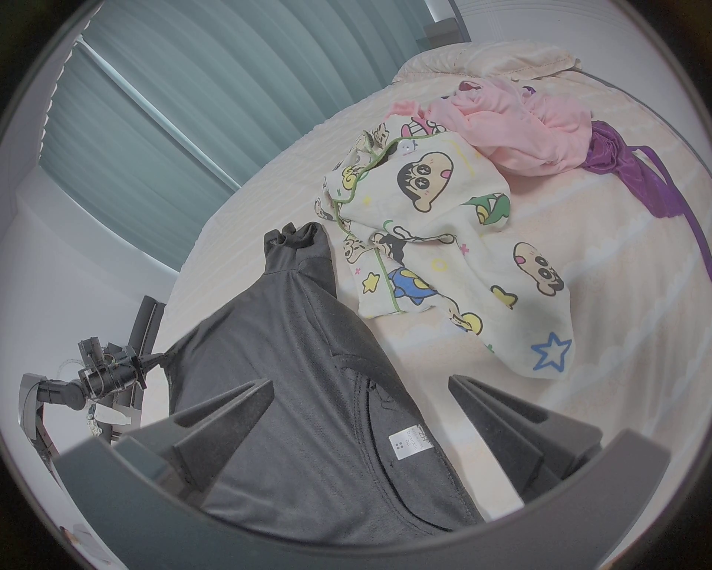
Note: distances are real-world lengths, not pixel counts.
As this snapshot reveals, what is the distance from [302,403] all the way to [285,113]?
4.945 feet

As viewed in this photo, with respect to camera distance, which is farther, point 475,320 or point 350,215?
point 350,215

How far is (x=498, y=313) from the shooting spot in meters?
0.11

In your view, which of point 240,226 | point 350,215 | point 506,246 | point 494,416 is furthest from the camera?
point 240,226

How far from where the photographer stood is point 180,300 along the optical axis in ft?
2.11

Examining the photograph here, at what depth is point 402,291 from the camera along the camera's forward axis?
0.511ft

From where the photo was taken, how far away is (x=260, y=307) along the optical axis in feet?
0.88

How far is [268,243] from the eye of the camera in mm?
311

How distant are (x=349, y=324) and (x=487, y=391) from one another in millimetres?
106

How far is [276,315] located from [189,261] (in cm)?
110.0

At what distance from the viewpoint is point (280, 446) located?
0.510ft

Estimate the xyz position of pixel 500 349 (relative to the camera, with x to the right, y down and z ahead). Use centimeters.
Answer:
(9.6, 4.3, 10.6)

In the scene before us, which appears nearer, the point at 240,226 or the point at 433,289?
the point at 433,289

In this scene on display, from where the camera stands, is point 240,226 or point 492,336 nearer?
point 492,336

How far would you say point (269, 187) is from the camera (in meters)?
0.60

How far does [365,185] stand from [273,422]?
255 mm

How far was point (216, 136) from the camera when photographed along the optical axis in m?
0.94

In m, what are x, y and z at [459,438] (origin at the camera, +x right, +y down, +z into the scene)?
(0.072, 0.106, 0.101)

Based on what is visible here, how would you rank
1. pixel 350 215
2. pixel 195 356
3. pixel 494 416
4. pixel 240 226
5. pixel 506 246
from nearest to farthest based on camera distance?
pixel 494 416 → pixel 506 246 → pixel 350 215 → pixel 195 356 → pixel 240 226

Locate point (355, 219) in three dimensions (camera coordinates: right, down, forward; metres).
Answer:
(0.000, -0.063, 0.177)

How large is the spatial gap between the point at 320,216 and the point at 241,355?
237mm

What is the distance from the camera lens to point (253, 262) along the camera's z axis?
0.37 meters

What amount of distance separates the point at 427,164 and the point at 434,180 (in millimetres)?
15
